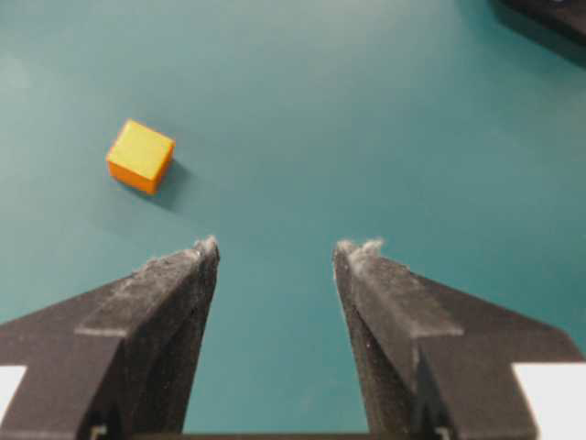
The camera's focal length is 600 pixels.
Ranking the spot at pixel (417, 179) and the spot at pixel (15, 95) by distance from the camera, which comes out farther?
The spot at pixel (417, 179).
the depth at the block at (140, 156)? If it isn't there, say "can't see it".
11.8 in.
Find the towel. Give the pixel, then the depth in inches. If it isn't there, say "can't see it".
can't see it
